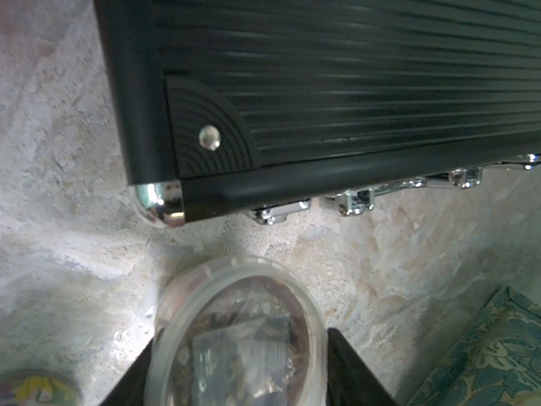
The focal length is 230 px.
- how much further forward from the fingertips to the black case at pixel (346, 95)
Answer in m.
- 0.035m.
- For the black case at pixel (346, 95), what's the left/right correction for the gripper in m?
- 0.040m right.
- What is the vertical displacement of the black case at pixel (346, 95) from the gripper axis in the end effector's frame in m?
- 0.084m up.
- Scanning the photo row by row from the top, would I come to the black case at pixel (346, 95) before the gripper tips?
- Yes.
